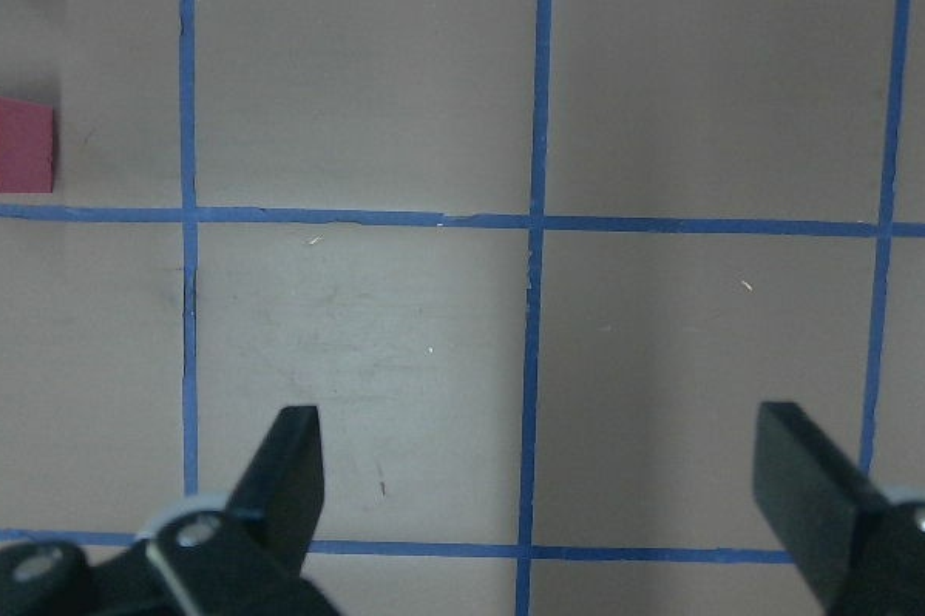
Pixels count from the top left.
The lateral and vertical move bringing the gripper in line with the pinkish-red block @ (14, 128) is 12.5 inches to the left and 1.9 inches up.
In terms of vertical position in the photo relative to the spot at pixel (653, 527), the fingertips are further up.
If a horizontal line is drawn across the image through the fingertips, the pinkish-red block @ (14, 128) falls above it.
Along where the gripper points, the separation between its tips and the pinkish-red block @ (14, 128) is 12.1 inches.
